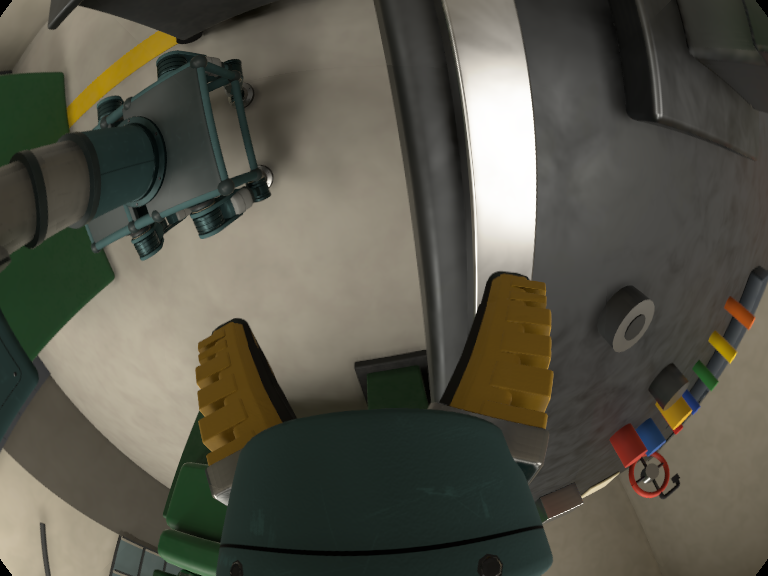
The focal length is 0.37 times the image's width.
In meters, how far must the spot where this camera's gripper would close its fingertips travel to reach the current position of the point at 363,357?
1.269

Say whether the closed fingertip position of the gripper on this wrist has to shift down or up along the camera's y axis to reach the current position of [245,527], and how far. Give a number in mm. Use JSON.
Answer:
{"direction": "down", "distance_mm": 19}

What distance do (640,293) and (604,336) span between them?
0.207 feet

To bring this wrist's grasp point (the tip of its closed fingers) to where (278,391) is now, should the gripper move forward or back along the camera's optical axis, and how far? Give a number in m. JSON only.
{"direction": "back", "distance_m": 0.034}

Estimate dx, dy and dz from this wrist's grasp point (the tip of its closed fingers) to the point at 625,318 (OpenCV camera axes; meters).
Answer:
(0.248, 0.013, 0.093)

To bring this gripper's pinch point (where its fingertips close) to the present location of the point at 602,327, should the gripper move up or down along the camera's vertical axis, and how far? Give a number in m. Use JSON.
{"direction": "down", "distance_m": 0.025}

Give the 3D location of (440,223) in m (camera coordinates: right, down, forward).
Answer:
(0.038, -0.044, 0.187)

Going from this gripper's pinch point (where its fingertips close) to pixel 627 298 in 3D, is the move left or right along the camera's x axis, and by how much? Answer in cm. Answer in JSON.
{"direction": "right", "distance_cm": 25.7}

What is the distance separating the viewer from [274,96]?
75.4cm

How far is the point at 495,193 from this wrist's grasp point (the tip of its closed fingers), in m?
0.116

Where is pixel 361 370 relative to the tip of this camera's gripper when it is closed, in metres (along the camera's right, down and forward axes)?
(-0.102, 0.378, 1.200)

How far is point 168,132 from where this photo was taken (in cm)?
37.4

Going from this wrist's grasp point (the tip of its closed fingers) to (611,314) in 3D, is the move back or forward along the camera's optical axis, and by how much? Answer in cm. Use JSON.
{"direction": "forward", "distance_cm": 11.0}

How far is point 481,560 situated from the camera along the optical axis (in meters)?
0.022

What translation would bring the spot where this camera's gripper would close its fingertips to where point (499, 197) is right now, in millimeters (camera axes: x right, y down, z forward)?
(79, -75, 45)

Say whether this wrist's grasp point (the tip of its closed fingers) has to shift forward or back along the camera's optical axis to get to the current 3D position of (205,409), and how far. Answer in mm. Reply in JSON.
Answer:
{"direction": "back", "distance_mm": 49}

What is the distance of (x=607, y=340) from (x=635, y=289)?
0.064 m

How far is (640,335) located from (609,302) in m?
0.070

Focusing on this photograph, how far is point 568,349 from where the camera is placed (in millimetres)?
266

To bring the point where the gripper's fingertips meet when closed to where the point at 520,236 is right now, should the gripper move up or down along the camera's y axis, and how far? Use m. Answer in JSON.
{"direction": "up", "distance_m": 0.053}
